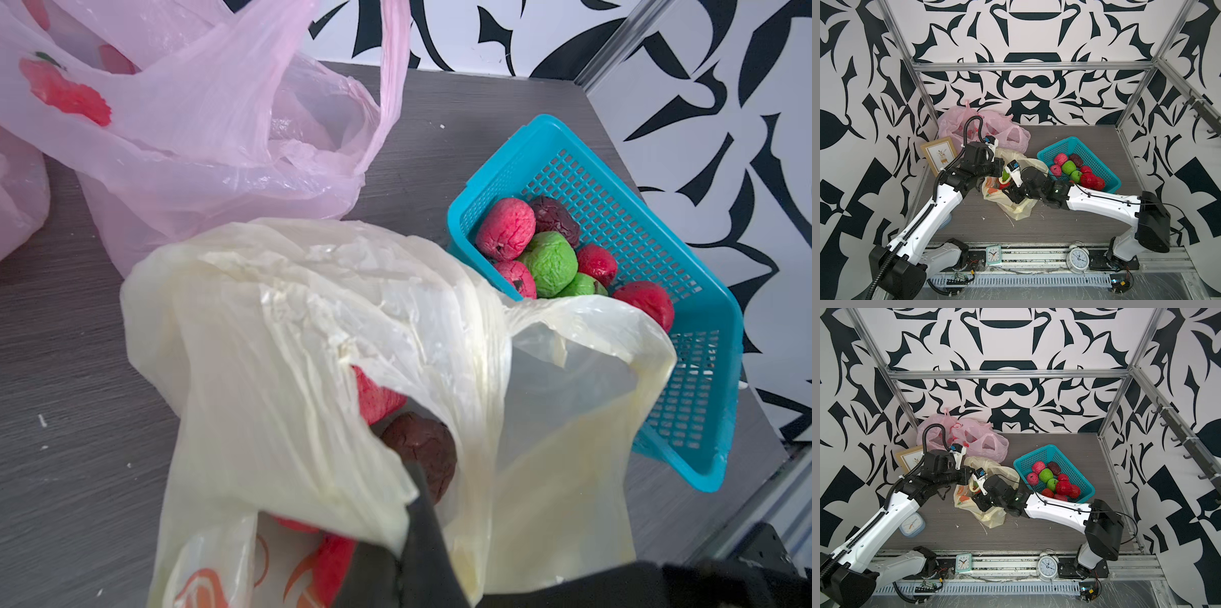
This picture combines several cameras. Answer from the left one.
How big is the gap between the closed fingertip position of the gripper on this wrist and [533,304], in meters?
0.11

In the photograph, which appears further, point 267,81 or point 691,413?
point 691,413

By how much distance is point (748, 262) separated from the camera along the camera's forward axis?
60.7 centimetres

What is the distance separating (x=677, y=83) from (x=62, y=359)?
0.95m

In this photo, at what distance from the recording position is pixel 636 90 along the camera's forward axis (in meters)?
0.69

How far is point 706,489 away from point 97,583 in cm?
48.7

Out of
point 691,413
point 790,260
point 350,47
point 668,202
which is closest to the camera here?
point 691,413

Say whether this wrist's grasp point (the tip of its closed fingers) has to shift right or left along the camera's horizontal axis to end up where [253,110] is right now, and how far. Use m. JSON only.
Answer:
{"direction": "left", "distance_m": 0.080}

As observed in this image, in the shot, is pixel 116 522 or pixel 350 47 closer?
pixel 116 522

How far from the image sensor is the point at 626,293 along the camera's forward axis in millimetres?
416

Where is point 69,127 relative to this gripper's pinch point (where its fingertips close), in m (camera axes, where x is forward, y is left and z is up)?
(0.078, 0.180, 0.138)

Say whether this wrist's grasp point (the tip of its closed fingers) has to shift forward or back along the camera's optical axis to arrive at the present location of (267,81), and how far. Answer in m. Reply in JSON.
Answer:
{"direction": "forward", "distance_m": 0.081}

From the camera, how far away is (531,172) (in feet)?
1.57

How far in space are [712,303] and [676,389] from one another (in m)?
0.12

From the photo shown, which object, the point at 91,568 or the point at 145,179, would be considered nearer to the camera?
the point at 145,179

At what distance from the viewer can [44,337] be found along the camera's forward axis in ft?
0.83

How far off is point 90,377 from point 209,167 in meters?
0.20

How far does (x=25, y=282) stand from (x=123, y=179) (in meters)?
0.16

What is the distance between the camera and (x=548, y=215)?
45.0 centimetres

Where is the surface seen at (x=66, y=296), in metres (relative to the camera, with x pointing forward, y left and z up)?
(0.266, 0.279, 0.006)

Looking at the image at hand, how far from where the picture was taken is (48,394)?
0.24 meters

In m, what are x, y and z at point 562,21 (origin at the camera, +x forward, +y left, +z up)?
(0.589, -0.269, 0.459)

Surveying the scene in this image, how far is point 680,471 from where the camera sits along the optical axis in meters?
0.32

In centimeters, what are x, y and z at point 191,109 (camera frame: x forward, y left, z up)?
(17.6, 11.7, 9.9)

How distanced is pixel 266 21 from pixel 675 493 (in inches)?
23.93

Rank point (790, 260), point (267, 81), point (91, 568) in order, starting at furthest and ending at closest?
point (790, 260) → point (91, 568) → point (267, 81)

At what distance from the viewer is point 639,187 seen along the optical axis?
0.72 metres
